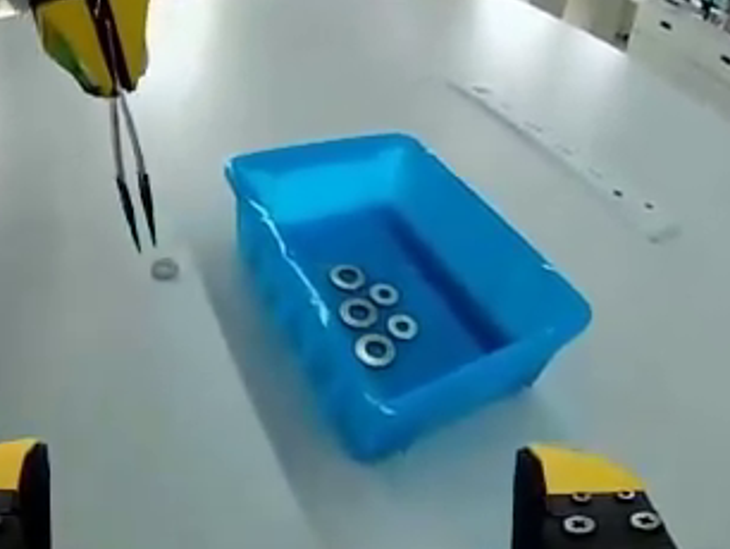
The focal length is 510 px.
Is the camera more than 40 centimeters away from pixel (299, 526)?

Nope.

Depth-wise, pixel (82, 461) or pixel (320, 113): which comes first?

Pixel (82, 461).

Which sits further from the lens, pixel (449, 220) or pixel (161, 89)?

Pixel (161, 89).

So how far away from us is pixel (239, 41) in this picture?

54.1 centimeters.

Find the depth of pixel (232, 149).

36.2 centimeters.

What is the distance between pixel (161, 89) and pixel (320, 113), measured point to point?

15.6 centimeters.

What is the direct line distance between pixel (299, 526) and pixel (239, 41)?

53.7 centimeters.

